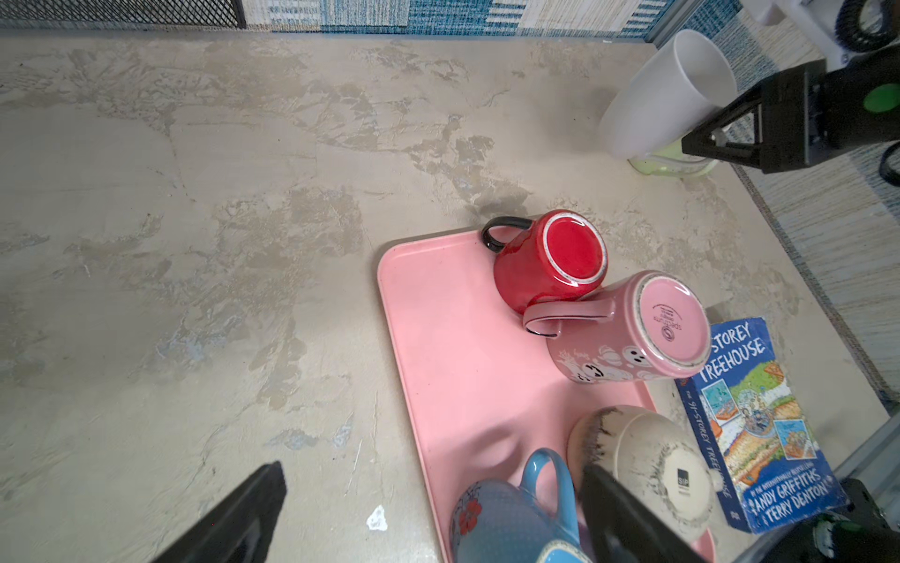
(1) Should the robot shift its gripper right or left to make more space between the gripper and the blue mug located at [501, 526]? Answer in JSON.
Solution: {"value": "left"}
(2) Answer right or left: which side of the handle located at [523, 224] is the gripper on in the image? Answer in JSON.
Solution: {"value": "left"}
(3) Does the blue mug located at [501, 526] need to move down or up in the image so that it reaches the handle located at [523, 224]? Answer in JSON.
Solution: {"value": "up"}
